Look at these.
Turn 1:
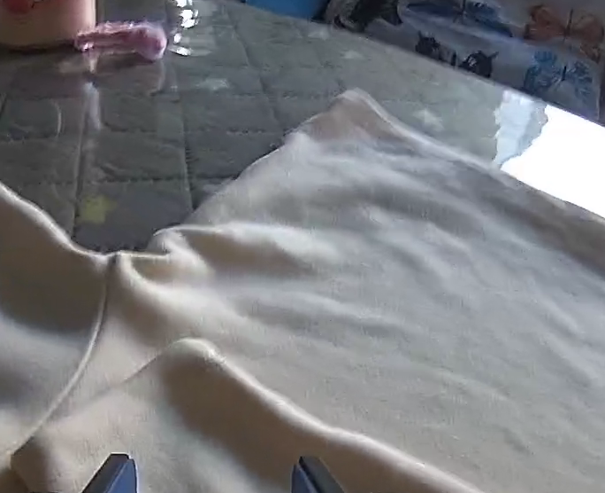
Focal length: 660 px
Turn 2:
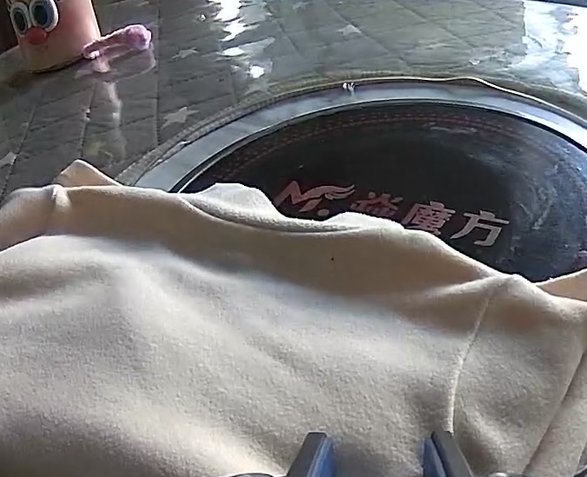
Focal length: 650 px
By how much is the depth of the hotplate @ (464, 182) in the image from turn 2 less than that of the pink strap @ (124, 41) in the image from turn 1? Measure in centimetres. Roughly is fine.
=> 13
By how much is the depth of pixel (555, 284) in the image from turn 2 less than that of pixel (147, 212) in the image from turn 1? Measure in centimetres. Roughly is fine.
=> 8
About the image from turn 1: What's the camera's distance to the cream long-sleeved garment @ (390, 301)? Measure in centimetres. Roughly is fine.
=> 26
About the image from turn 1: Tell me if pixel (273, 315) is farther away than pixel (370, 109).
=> Nope
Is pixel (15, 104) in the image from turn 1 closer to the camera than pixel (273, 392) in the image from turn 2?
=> Nope
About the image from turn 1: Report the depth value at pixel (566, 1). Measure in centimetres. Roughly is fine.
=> 150
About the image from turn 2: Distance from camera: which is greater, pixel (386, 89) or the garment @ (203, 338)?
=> pixel (386, 89)
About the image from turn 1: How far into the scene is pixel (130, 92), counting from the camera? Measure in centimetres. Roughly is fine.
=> 40
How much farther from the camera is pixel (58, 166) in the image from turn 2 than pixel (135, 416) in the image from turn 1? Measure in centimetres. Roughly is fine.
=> 22
